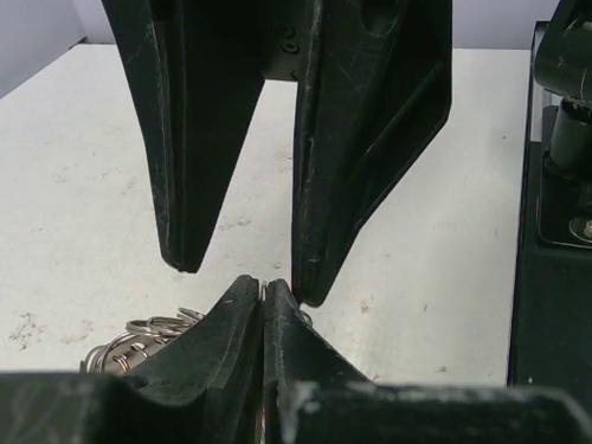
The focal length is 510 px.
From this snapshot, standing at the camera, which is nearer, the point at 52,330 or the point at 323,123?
the point at 323,123

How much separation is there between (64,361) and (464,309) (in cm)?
29.1

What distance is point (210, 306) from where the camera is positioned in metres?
0.392

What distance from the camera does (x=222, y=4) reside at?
14.6 cm

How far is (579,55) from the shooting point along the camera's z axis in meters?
0.354

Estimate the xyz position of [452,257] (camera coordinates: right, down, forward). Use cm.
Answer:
(12.1, 2.7, 39.8)

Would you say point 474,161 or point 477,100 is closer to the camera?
point 474,161

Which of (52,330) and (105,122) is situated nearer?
(52,330)

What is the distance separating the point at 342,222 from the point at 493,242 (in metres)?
0.300

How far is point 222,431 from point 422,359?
0.288 metres

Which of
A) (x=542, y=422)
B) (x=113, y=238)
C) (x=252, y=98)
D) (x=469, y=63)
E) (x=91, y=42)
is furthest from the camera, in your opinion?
(x=91, y=42)

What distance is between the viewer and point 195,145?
14.5 cm

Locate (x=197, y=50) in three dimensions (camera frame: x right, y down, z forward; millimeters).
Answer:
(-27, -46, 137)

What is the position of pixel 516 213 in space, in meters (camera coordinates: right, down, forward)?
(0.181, -0.007, 0.425)

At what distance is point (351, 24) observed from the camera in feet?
0.369

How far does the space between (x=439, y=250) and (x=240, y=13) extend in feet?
0.967

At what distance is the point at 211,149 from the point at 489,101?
48.0 centimetres

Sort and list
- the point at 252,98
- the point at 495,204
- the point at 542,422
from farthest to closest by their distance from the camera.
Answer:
1. the point at 495,204
2. the point at 252,98
3. the point at 542,422

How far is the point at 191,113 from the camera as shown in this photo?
14.0 centimetres

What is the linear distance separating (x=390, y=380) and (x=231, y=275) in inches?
6.03

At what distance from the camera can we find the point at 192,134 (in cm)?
14.3

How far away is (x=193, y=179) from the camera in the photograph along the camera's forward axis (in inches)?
5.79

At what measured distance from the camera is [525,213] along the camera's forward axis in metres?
0.421
